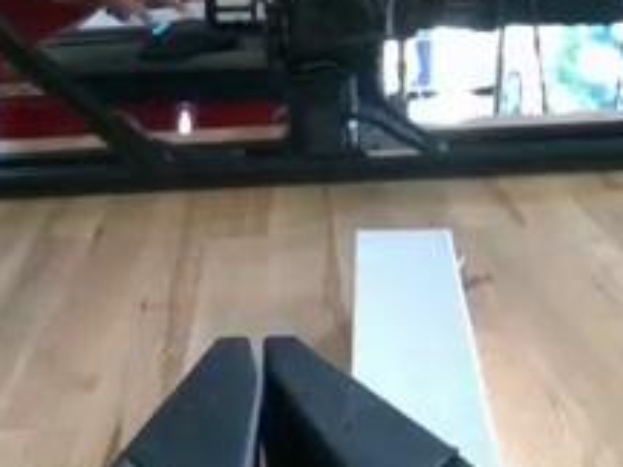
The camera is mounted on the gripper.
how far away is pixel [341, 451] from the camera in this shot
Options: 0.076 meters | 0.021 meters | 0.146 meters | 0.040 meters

0.076 meters

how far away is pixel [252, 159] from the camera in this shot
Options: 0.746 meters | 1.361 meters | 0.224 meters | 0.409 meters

0.746 meters

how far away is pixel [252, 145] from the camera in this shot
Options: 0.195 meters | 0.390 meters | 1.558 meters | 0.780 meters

0.780 meters

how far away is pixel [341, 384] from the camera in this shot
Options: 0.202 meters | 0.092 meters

0.092 meters

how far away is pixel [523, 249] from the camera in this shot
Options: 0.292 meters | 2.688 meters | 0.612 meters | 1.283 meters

0.612 meters

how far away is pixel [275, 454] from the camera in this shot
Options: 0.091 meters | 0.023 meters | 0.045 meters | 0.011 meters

0.091 meters

